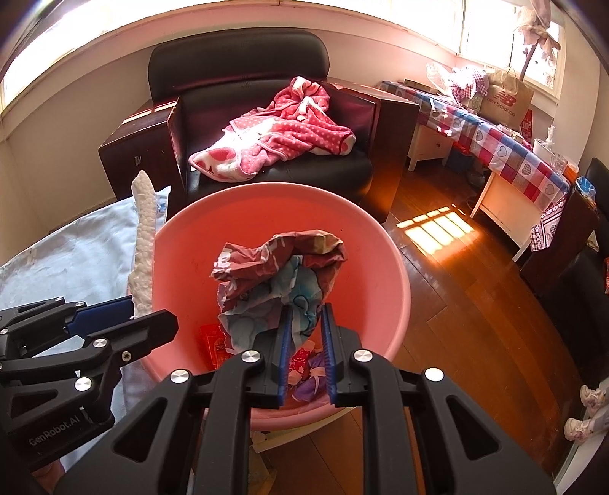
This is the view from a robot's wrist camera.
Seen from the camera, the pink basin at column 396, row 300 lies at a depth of 0.165 m.
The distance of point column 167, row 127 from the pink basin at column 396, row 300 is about 0.520 m.
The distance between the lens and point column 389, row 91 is 1.197 m.
